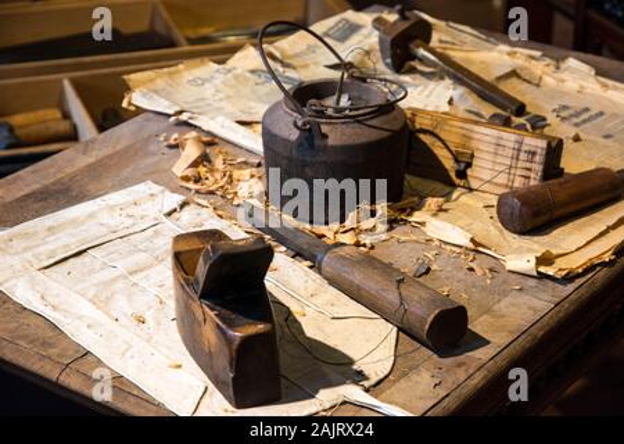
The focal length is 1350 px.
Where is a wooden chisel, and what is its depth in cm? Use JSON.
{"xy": [372, 283], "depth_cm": 125.6}
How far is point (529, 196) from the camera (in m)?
1.360
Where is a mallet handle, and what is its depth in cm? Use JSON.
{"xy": [469, 79], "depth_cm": 162.9}
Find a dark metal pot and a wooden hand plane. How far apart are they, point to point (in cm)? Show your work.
Dark metal pot: at (333, 146), depth ≈ 135.7 cm
Wooden hand plane: at (228, 314), depth ≈ 115.2 cm
Offset across the image ≈ 18.0 cm
Depth offset = 135.7 − 115.2 = 20.5 cm
Distance = √(offset across the image² + depth offset²) = √(18.0² + 20.5²) = 27.3 cm
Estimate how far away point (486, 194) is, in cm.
144.6
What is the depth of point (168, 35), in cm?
195.4
